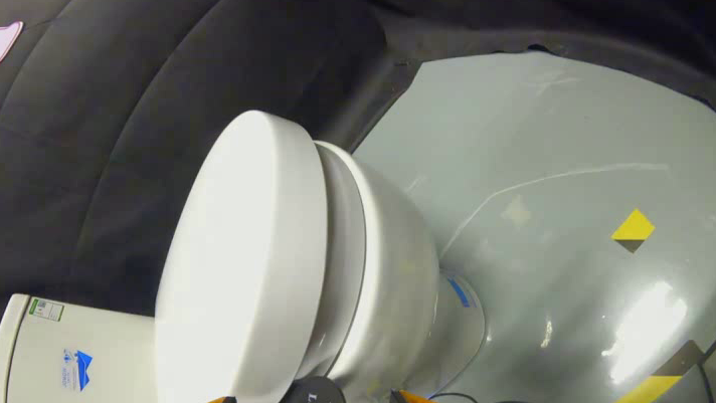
The depth at the grey floor at pixel column 565, row 191 is 0.441 m.
The actual distance between the grey floor at pixel column 565, row 191 and pixel column 90, row 62 is close to 0.932 m.
Depth comparison of pixel column 541, row 365 and pixel column 519, row 103: the farther is pixel column 519, row 103.
